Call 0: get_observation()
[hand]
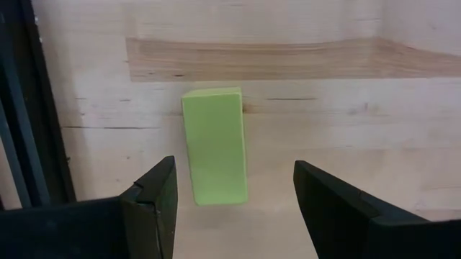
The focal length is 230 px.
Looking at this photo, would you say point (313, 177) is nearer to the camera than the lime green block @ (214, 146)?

Yes

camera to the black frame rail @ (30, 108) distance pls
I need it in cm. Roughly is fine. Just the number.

13

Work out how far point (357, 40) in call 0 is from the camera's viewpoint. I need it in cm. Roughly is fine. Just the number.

13

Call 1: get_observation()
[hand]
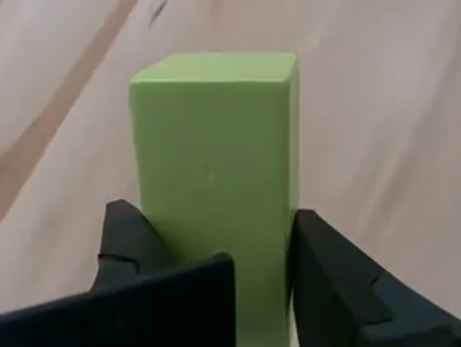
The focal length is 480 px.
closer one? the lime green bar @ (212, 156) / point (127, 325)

point (127, 325)

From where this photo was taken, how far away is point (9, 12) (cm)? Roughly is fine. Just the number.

24

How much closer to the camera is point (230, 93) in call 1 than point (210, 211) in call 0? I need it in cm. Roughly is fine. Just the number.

7

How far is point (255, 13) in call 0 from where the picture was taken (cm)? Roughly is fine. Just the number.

12

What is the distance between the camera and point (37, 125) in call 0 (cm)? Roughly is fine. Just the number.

13

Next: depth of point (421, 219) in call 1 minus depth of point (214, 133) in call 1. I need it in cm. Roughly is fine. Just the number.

14

